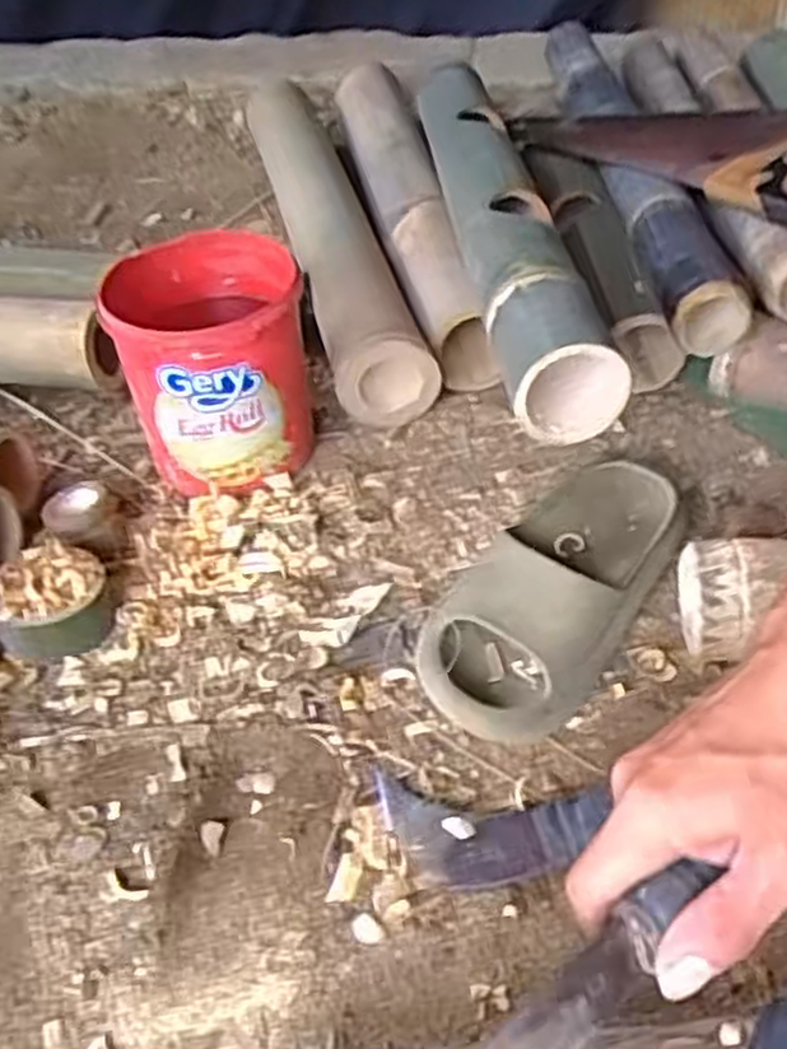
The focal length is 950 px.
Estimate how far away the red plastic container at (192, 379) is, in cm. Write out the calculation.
Edges: (205, 229), (204, 494)
Actual span ≈ 20.3 cm
Apparent span = √((205 - 204)² + (494 - 229)²) = 265 px
Distance from the camera = focal length · actual span / apparent span = 950 · 20.3 / 265 = 72.8 cm
